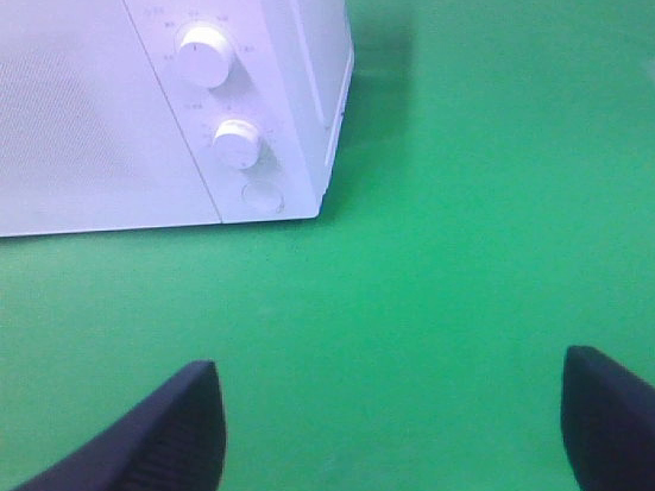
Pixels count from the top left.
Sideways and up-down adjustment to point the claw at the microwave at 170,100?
15.6 centimeters left, 0.7 centimeters up
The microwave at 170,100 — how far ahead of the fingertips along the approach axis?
37.6 centimeters
